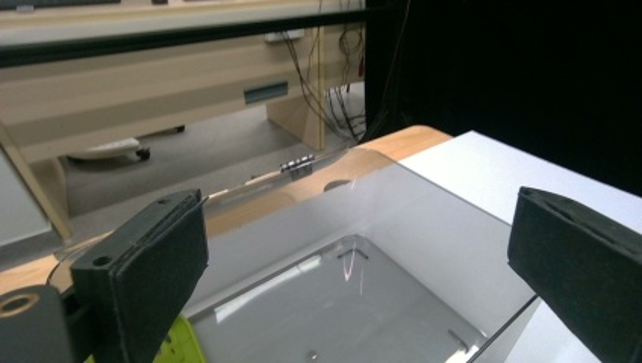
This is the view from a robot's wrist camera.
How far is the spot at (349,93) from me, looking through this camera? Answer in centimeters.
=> 240.1 cm.
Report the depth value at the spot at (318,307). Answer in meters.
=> 0.261 m.
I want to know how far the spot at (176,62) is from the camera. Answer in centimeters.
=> 117.5 cm.
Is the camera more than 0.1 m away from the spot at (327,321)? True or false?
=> True.
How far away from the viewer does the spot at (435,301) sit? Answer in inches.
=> 10.4 in.
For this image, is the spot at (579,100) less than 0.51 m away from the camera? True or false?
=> False.
